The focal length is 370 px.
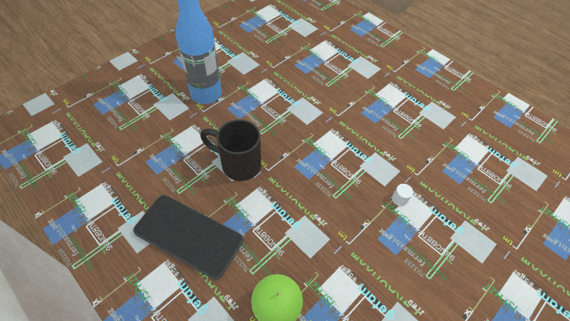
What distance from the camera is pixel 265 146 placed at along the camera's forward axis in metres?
0.646

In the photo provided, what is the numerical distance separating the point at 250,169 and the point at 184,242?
0.485 ft

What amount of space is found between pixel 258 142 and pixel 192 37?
197 millimetres

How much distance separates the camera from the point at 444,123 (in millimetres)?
690

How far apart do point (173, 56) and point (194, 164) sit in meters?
0.279

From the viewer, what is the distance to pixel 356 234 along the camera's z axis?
56.1 centimetres

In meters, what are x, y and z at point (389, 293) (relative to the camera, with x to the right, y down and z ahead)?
(0.144, 0.184, 0.514)

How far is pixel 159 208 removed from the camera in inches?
22.20

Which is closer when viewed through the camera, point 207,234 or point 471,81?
point 207,234

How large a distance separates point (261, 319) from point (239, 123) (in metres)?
0.287

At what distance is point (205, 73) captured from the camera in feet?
2.091

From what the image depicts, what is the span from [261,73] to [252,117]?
117mm

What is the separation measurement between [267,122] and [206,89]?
125 mm

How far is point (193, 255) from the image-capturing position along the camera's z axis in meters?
0.525

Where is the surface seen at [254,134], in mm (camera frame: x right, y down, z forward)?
(-49, -41, 590)

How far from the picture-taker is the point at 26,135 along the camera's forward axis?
2.108ft

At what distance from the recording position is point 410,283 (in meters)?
0.523

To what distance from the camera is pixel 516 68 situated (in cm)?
196.0

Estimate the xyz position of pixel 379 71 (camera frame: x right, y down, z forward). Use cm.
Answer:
(19.2, -18.2, 76.3)
